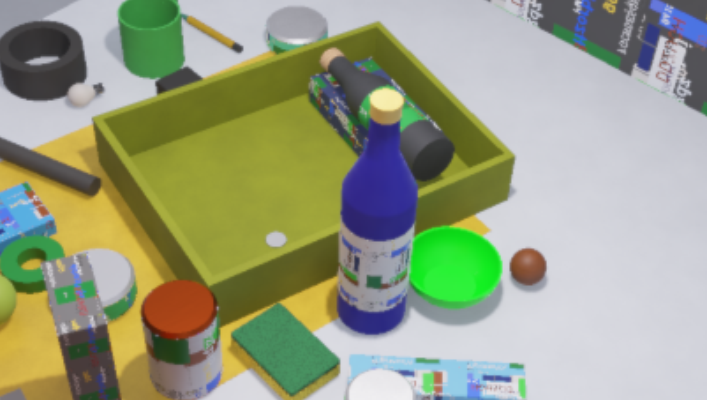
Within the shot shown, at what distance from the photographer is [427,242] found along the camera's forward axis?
1287 millimetres

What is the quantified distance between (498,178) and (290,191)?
0.823 ft

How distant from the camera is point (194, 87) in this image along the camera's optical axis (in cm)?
139.0

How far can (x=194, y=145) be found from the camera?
1422mm

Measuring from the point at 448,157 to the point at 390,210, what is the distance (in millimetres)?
245

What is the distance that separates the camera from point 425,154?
129.1 cm

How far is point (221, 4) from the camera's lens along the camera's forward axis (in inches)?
64.47

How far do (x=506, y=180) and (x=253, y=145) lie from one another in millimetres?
322

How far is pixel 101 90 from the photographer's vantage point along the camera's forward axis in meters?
1.470

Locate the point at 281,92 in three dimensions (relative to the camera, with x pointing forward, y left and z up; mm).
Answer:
(1474, 93, 139)

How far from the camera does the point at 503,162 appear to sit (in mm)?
1321

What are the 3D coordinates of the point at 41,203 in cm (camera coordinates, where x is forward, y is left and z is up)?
(131.3, 35.5, -0.4)

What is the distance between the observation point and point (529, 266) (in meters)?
1.254

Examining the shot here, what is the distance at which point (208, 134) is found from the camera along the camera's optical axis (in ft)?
4.715

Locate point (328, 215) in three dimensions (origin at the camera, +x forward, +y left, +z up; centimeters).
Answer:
(134.5, 2.9, -1.9)
